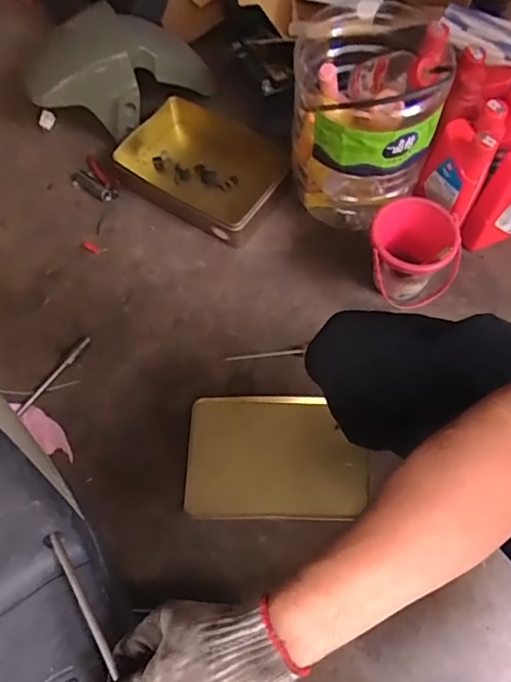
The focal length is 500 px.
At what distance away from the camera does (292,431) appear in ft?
2.80

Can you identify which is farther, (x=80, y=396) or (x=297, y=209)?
(x=297, y=209)

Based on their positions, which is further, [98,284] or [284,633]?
[98,284]

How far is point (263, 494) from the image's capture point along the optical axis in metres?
0.80

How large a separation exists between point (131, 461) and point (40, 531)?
0.49 metres

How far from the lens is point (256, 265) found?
102.5cm

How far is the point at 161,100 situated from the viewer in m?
1.24

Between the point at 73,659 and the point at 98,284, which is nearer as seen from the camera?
the point at 73,659

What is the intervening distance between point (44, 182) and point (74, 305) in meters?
0.36

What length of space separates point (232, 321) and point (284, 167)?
18.78 inches

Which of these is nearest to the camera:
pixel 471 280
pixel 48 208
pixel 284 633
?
pixel 284 633

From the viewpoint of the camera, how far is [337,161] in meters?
0.88

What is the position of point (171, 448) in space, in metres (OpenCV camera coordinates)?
(-0.144, 0.194, 0.867)

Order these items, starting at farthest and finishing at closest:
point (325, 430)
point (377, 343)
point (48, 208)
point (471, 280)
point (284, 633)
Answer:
1. point (48, 208)
2. point (471, 280)
3. point (325, 430)
4. point (377, 343)
5. point (284, 633)

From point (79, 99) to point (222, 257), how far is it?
444mm

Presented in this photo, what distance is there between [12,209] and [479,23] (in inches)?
40.03

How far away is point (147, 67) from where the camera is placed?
1.17 metres

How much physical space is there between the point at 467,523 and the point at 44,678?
326mm

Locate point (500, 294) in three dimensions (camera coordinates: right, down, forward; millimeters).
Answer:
(497, -90, 985)

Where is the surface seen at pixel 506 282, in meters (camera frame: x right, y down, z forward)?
(0.514, -0.115, 0.995)

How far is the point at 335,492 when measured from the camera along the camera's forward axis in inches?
31.37

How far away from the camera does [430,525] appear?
12.39 inches

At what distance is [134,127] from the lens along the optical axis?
1.17 metres
